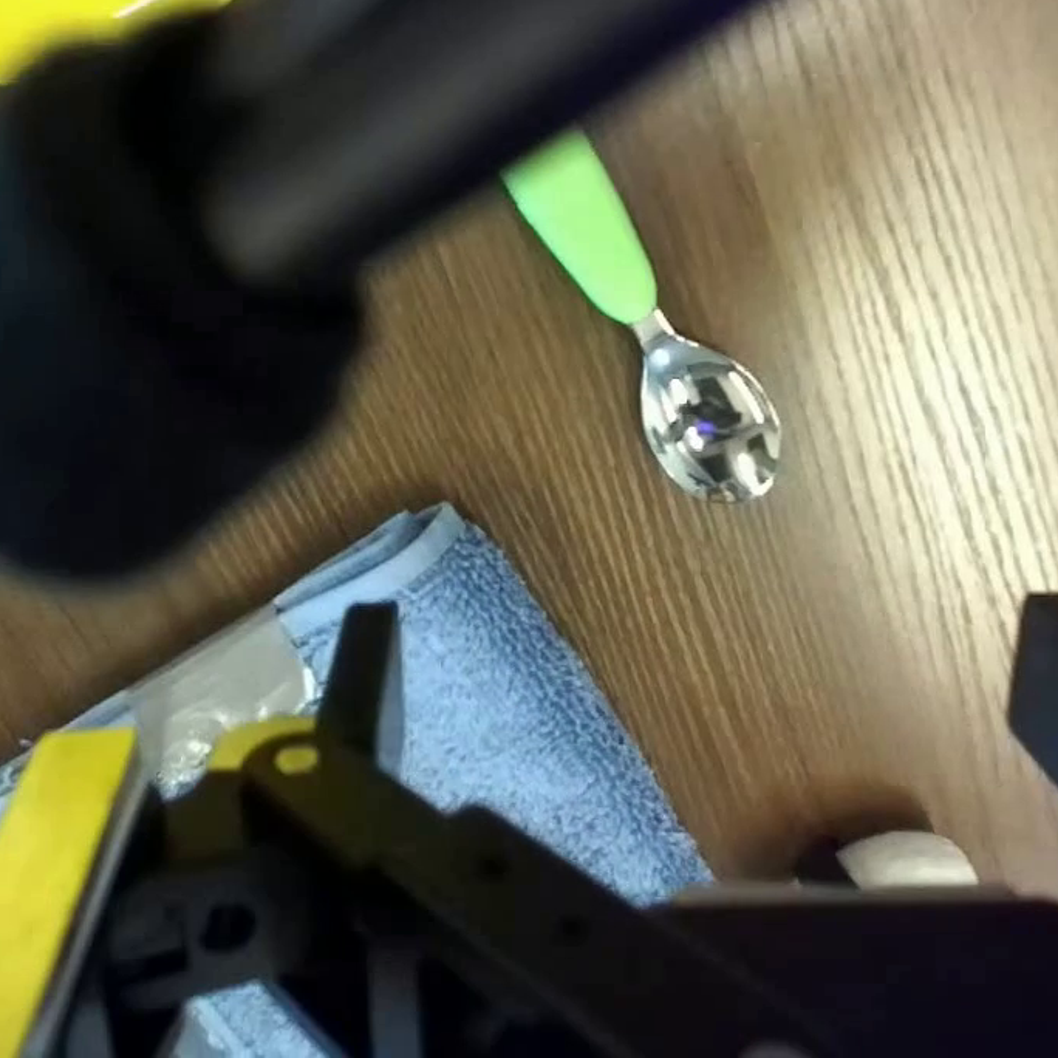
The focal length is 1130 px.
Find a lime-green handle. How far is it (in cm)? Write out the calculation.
Position in the image: (559, 197)
Opposite edges: (553, 255), (626, 212)
Size in the image = √((626 − 553)² + (255 − 212)²) = 85 px
True size ≈ 2.0 cm
Distance = focal length × true size / size in the image = 1130 × 2.0 / 85 = 26.6 cm
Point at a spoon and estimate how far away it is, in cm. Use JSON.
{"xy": [710, 421], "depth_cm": 26.9}
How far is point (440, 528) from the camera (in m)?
0.270
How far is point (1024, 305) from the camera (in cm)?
27.9
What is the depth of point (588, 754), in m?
0.288
